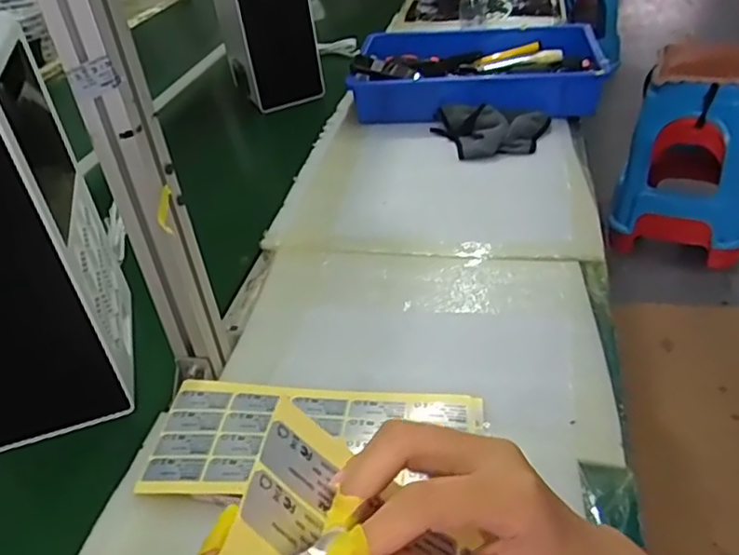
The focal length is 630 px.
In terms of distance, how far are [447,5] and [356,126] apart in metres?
1.376

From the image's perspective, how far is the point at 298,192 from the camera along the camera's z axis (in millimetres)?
911

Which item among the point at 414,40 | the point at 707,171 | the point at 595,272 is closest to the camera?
the point at 595,272

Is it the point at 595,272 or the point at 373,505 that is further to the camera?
the point at 595,272

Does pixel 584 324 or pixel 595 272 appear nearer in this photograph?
pixel 584 324

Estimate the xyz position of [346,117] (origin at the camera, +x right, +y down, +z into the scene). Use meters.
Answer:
(-0.042, -0.291, 1.145)

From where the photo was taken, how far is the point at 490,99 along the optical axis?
1026mm

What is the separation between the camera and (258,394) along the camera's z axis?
600mm

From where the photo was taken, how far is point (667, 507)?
122.9cm

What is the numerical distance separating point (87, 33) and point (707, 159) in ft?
5.538

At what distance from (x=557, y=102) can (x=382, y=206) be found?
383 mm

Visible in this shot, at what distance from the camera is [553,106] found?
104.2cm

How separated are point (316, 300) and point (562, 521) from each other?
0.509m

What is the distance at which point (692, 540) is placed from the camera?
1208mm

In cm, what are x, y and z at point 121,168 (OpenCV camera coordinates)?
(-20.1, -8.9, 50.8)

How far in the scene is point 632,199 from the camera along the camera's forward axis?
1.910 m

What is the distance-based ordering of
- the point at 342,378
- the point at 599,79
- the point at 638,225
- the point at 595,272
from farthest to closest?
the point at 638,225
the point at 599,79
the point at 595,272
the point at 342,378

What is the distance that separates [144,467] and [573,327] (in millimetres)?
438

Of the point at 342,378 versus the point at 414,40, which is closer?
the point at 342,378

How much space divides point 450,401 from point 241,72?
978 millimetres

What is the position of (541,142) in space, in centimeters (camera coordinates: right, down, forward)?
(27.5, -21.7, 100.4)

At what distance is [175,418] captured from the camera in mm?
585

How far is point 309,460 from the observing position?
270mm
